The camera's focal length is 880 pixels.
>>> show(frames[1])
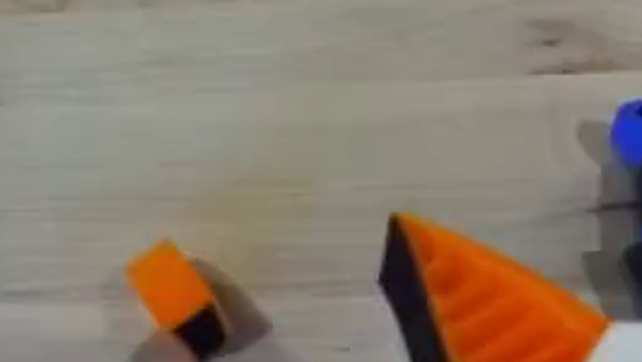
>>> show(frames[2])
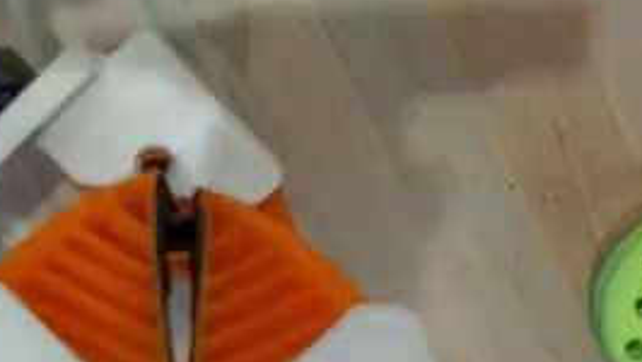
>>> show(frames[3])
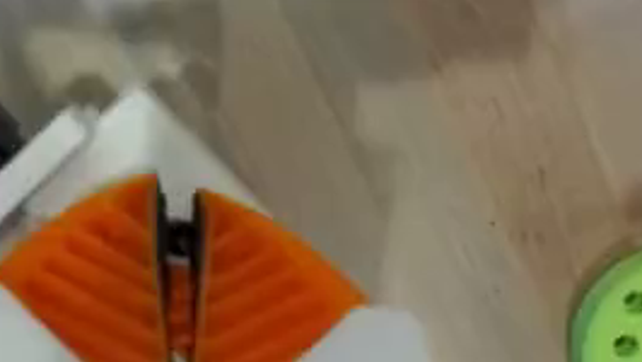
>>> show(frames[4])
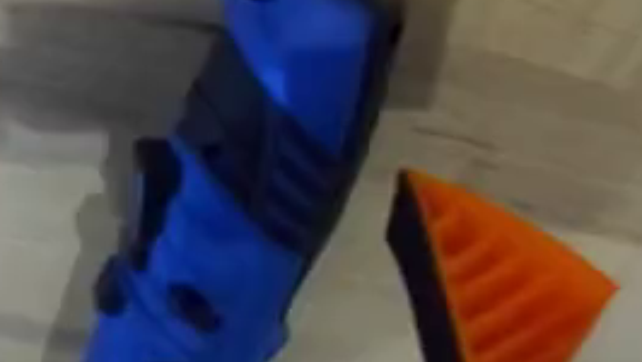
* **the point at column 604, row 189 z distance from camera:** 27.4 cm
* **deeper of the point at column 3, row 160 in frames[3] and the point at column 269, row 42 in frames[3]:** the point at column 269, row 42 in frames[3]
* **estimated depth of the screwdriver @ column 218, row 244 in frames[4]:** 21.7 cm
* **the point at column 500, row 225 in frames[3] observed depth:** 39.8 cm
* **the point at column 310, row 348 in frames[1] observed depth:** 35.8 cm
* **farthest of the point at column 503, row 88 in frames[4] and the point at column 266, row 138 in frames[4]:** the point at column 503, row 88 in frames[4]
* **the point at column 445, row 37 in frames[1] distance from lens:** 40.1 cm
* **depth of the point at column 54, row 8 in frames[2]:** 38.1 cm
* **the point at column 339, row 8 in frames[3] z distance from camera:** 37.5 cm
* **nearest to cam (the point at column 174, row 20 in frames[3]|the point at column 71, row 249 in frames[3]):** the point at column 71, row 249 in frames[3]
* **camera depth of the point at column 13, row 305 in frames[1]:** 35.7 cm
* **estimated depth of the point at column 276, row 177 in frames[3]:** 38.4 cm
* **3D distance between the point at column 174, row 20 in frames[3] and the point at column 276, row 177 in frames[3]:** 8.0 cm
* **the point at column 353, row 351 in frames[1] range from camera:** 35.9 cm
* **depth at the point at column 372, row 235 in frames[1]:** 37.3 cm
